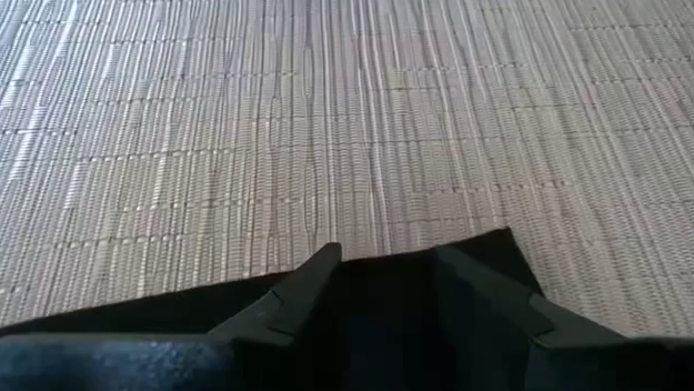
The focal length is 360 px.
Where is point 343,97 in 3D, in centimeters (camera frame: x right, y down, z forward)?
(-0.1, -4.4, 16.1)

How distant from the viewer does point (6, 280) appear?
12.5cm

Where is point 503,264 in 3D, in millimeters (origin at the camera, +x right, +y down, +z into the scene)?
(56, 25, 128)

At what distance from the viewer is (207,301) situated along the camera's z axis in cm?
12.3

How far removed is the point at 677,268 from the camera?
12.9 cm

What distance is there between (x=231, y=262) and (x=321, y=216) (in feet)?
0.120

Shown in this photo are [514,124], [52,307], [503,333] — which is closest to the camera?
[503,333]

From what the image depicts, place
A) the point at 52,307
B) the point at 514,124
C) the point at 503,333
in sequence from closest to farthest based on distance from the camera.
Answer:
the point at 503,333 → the point at 52,307 → the point at 514,124

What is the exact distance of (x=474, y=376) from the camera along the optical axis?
0.079 meters

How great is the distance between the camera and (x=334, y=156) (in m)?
0.149

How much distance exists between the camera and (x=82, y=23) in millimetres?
177

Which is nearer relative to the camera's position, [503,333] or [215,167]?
[503,333]

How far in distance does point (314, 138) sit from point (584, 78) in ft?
0.431

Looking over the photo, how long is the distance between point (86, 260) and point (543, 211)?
172 millimetres

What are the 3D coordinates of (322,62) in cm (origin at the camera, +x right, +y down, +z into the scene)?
(-1.1, -6.2, 16.9)

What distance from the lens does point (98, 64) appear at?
0.166 m

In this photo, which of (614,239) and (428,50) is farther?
(428,50)

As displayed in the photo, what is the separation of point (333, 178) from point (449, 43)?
0.093 meters

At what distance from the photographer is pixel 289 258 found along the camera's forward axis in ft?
0.427

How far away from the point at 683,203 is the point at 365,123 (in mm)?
132

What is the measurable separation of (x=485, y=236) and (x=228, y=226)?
0.317ft

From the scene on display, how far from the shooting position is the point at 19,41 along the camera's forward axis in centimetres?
17.1
